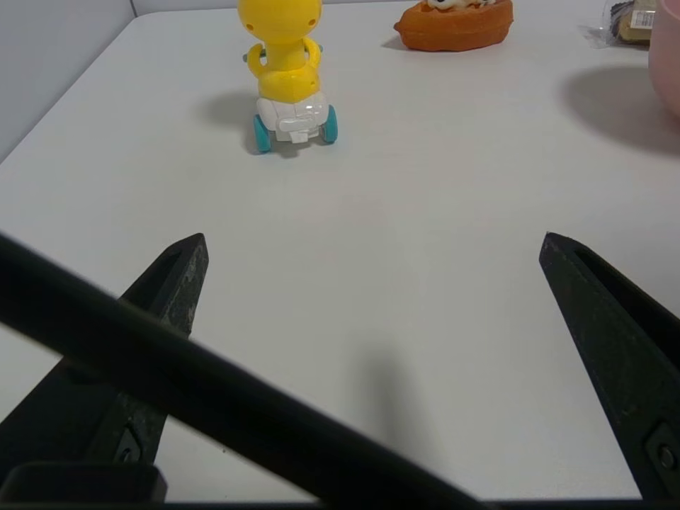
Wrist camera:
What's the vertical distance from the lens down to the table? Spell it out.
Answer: seven inches
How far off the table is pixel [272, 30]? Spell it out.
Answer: three inches
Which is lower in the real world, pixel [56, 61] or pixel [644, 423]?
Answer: pixel [56, 61]
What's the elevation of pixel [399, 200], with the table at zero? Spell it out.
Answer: zero inches
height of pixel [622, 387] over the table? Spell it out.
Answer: four inches
